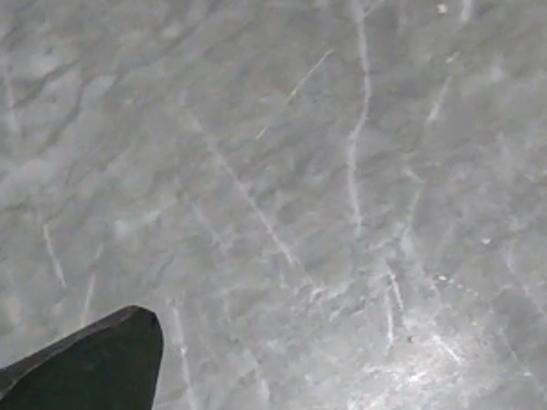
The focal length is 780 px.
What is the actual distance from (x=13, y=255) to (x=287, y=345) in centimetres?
13.3

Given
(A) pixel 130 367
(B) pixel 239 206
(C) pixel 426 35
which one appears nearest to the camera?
(A) pixel 130 367

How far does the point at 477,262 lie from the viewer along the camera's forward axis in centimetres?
35.1

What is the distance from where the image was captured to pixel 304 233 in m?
0.360

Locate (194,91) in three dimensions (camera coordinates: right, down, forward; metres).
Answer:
(-0.033, -0.049, 0.352)

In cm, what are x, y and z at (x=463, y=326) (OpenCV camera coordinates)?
(9.0, 5.7, 35.9)

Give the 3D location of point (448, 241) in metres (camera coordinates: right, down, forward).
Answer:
(0.081, 0.017, 0.351)

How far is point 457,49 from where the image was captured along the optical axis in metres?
0.331

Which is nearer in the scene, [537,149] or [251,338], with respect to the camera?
[537,149]

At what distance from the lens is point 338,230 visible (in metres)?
0.357

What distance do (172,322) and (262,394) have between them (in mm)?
56

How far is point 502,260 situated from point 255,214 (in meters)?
0.116

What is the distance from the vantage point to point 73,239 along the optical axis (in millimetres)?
376

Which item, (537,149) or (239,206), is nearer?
(537,149)

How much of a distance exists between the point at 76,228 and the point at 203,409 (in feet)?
0.344

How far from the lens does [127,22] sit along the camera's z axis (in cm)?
35.0

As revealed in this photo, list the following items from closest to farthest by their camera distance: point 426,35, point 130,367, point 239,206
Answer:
point 130,367 < point 426,35 < point 239,206

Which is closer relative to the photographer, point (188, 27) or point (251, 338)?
point (188, 27)

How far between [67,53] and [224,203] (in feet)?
0.303

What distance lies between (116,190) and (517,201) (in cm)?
18.1

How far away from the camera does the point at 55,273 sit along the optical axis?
15.02 inches

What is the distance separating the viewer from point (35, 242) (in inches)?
14.94

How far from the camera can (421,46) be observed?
333 millimetres
